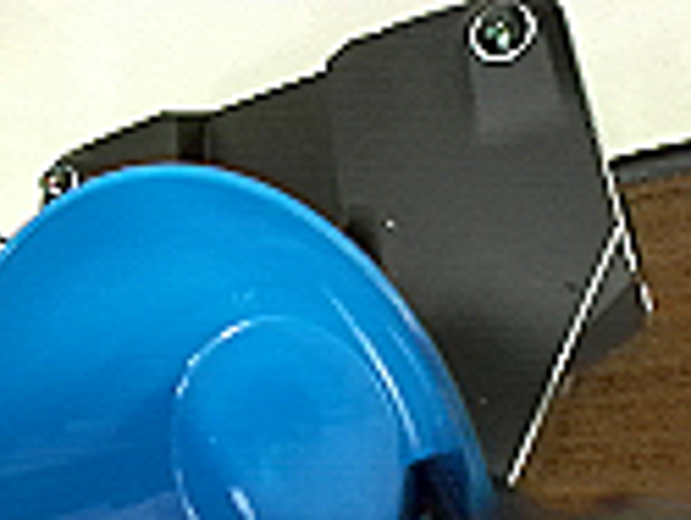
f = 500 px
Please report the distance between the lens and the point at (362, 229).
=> Measured from the camera, the point at (362, 229) is 44.9 cm away.
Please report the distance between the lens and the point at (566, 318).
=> Measured from the camera, the point at (566, 318) is 36.5 cm away.
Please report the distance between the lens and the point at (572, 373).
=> Measured from the camera, the point at (572, 373) is 36.0 cm away.
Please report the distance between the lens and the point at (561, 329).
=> Measured from the camera, the point at (561, 329) is 36.6 cm away.
